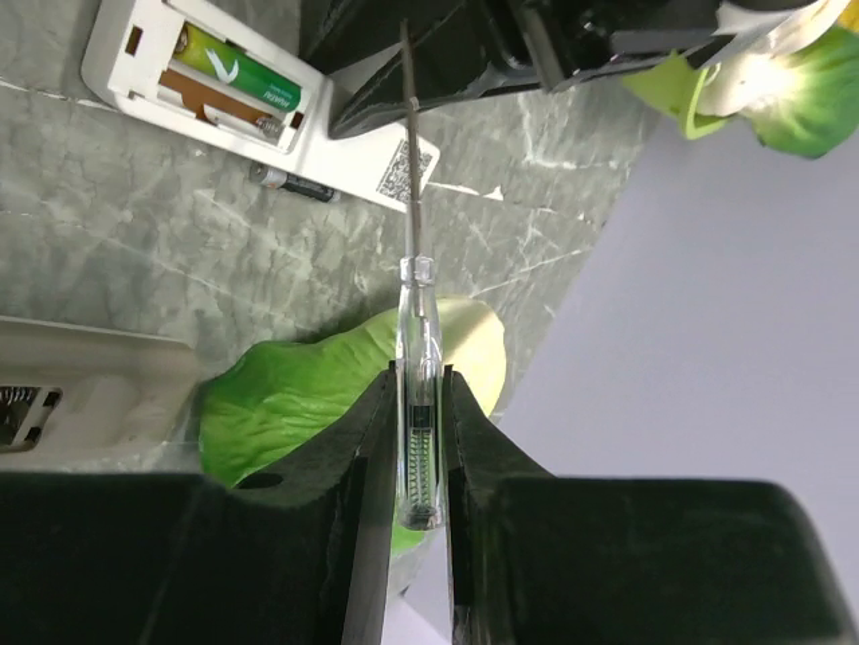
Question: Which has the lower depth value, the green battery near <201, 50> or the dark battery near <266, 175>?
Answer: the green battery

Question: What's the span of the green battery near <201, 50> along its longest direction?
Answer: 4.2 centimeters

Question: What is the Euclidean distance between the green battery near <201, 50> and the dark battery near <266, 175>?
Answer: 5.5 centimeters

